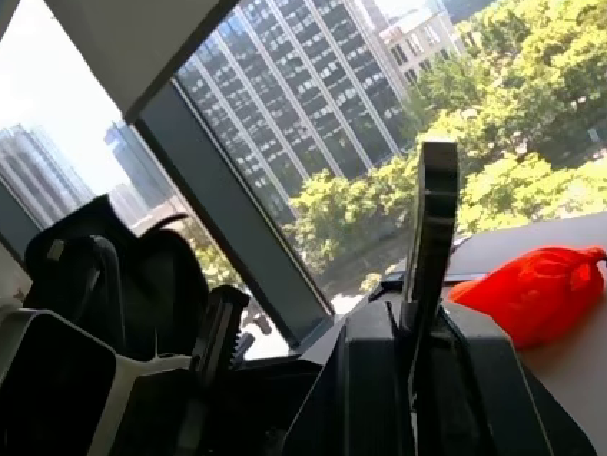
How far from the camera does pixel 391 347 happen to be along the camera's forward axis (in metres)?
0.074

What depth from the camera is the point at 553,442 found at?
2.35 inches

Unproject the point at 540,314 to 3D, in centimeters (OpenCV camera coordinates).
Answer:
(20.5, 7.6, 47.4)

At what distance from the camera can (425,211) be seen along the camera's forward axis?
0.220ft

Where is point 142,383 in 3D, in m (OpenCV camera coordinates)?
(-0.054, 0.053, 0.194)

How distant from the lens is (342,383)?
0.227 ft

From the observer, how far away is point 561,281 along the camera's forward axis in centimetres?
48.0

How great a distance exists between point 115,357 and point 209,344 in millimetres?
30

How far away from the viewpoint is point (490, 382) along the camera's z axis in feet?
0.219

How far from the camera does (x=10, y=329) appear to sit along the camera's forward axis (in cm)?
16.6

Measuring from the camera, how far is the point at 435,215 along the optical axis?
6.7 cm

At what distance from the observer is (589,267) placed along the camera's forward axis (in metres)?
0.494

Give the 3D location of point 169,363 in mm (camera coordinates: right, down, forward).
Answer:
(-46, 48, 199)
